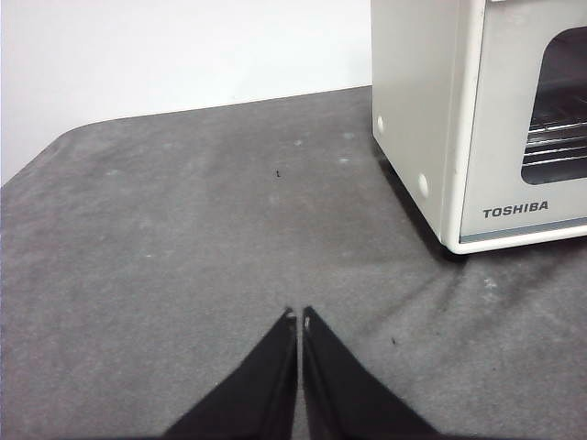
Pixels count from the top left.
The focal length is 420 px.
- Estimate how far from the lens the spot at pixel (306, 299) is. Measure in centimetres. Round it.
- It's 30cm away.
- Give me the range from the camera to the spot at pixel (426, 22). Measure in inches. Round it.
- I'd say 10in.
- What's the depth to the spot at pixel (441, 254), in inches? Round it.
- Estimated at 13in.
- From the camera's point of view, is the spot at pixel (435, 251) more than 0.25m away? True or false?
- True.
